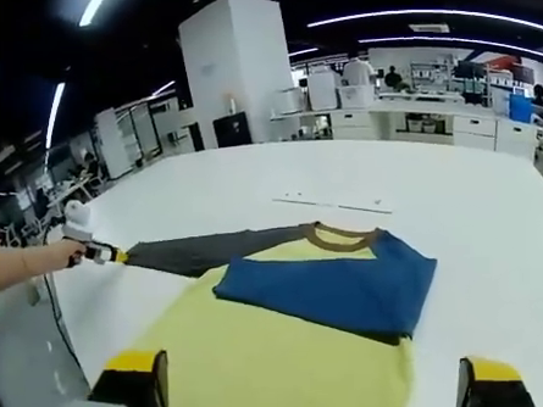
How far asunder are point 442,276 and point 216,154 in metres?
1.351

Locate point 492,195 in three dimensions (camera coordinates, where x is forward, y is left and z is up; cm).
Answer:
(44.4, -51.2, 3.9)

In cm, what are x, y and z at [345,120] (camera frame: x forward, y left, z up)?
(231.2, -68.4, 81.8)

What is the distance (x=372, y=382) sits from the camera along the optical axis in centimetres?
19.5

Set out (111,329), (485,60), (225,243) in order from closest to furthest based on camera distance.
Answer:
(111,329) < (225,243) < (485,60)

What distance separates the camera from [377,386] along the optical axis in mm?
188

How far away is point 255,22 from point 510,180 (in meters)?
3.190

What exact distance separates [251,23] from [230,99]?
1024 millimetres

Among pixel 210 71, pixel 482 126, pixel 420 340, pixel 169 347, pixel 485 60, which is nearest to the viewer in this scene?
pixel 420 340

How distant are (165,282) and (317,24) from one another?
5614mm

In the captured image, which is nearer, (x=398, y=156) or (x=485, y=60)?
(x=398, y=156)

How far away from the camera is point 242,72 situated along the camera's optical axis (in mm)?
2633

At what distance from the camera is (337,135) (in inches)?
95.54

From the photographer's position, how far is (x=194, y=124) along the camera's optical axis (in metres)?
3.427

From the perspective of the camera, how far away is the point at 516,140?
1378mm

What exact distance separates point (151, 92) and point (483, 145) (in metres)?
6.667

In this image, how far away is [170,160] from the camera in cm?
179.9

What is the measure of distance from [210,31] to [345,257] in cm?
324.7

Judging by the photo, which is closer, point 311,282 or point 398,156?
point 311,282

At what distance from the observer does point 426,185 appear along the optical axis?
55.3 centimetres

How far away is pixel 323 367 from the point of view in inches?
8.94

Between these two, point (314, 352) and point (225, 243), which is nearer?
point (314, 352)

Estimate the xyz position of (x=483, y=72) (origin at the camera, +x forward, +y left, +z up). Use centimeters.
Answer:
(352.0, -421.1, 302.6)
